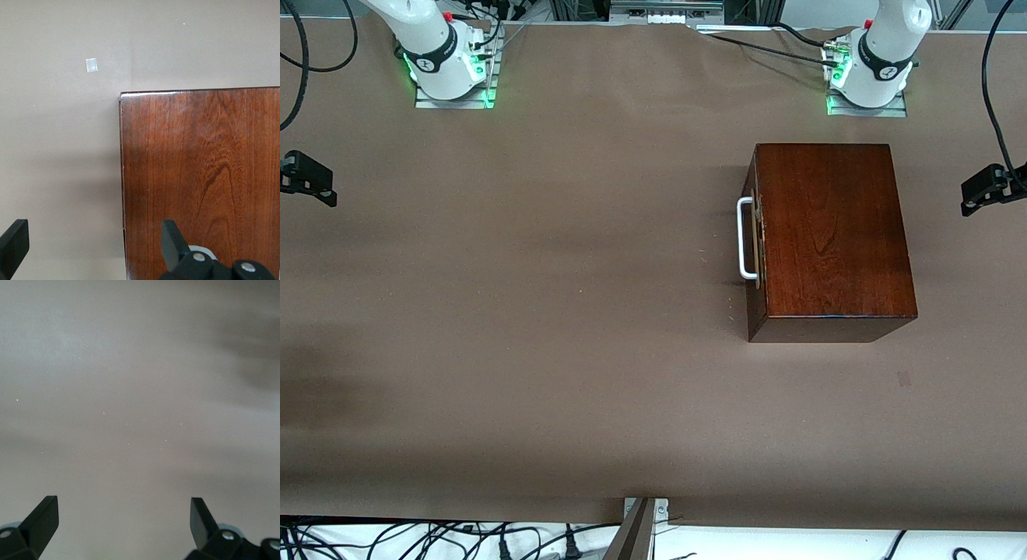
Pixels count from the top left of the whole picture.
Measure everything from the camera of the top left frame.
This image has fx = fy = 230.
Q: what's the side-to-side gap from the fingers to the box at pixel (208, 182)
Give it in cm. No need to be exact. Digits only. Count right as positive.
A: 16
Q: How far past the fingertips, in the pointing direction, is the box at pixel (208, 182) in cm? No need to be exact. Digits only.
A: 19
